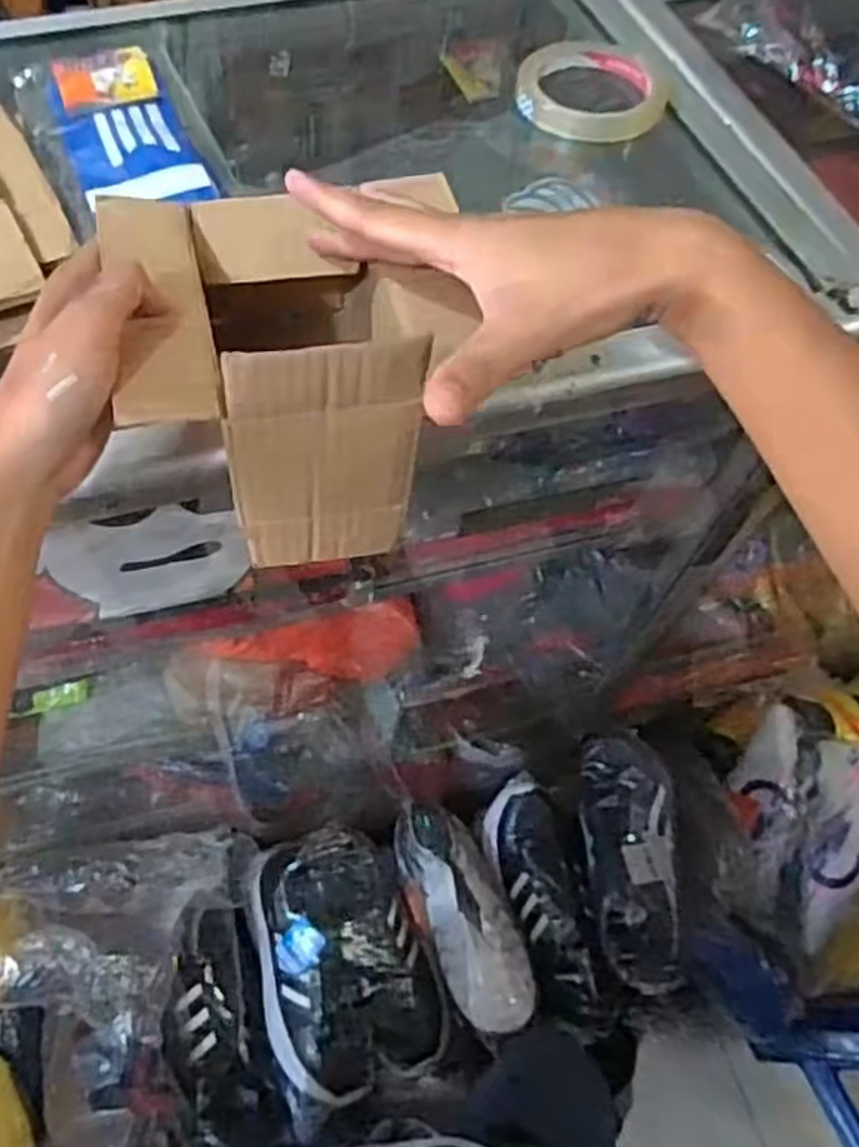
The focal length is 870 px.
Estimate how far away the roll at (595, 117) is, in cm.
59.3
